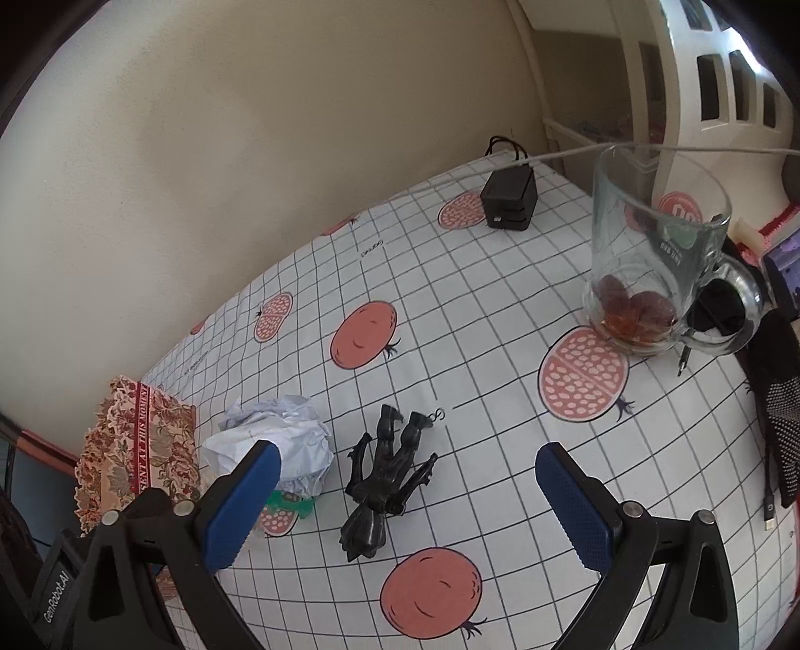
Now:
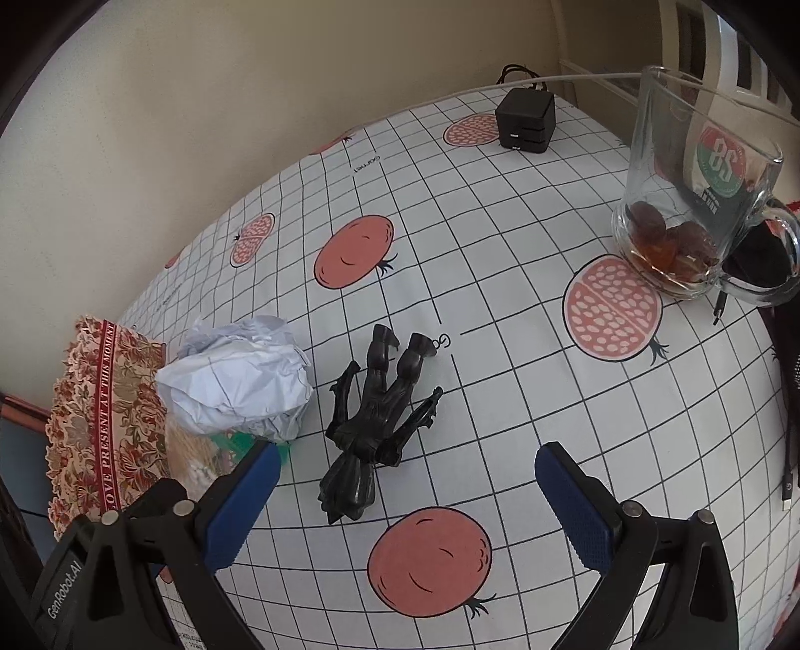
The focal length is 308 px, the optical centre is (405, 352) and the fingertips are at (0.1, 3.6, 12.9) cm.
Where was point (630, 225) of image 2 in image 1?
[596, 300]
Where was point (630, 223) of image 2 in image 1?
[595, 298]
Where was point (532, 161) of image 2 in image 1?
[515, 239]
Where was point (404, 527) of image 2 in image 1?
[410, 564]
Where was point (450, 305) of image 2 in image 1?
[444, 384]
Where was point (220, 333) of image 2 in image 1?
[255, 408]
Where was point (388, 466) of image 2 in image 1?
[395, 515]
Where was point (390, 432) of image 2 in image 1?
[396, 488]
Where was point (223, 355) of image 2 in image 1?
[260, 429]
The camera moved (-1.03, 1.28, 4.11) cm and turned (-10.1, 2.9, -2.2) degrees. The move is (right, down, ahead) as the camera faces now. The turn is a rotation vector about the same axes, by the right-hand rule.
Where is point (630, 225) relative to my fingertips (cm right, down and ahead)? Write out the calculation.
Same point in image 1: (596, 300)
Lens distortion: too large to triangulate
Depth ≈ 13.5 cm
Right of the camera ≈ 13.4 cm
Down from the camera ≈ -7.5 cm
Offset = (right, down, depth) − fingertips = (13.4, -7.5, 13.5) − (0.1, 3.6, 12.9) = (13.3, -11.1, 0.6) cm
If I closed now, would that point be between the fingertips? no
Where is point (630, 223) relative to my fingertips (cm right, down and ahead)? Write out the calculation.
Same point in image 1: (595, 298)
Lens distortion: too large to triangulate
Depth ≈ 13.4 cm
Right of the camera ≈ 13.3 cm
Down from the camera ≈ -7.6 cm
Offset = (right, down, depth) − fingertips = (13.3, -7.6, 13.4) − (0.1, 3.6, 12.9) = (13.2, -11.2, 0.5) cm
If I closed now, would that point be between the fingertips? no
